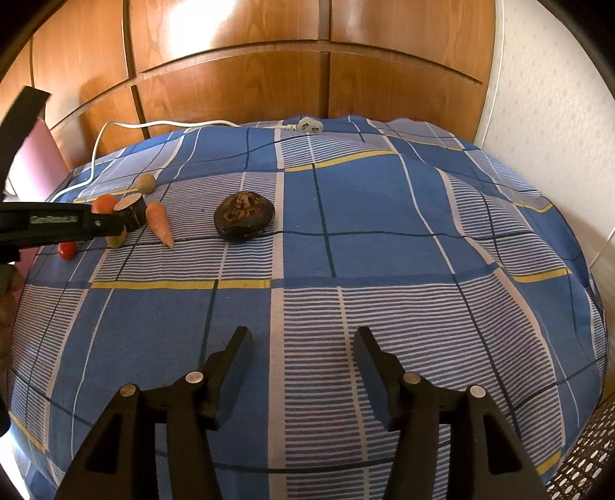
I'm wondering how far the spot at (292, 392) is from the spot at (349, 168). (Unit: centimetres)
21.5 centimetres
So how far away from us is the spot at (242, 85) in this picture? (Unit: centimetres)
33.6 centimetres
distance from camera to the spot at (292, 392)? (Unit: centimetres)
10.4 centimetres
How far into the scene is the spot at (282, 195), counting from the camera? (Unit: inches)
8.4 inches
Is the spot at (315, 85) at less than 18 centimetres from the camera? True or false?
false
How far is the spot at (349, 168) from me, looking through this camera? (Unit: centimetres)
23.0 centimetres
